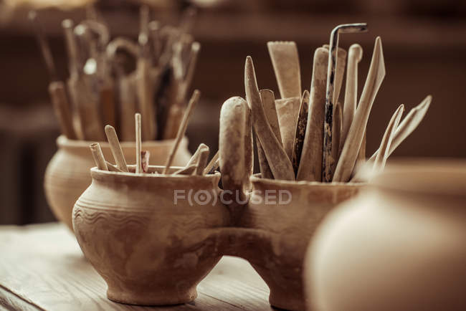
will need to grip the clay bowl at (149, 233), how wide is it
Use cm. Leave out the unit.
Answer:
12.0
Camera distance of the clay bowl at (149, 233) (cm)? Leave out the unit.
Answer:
81.5
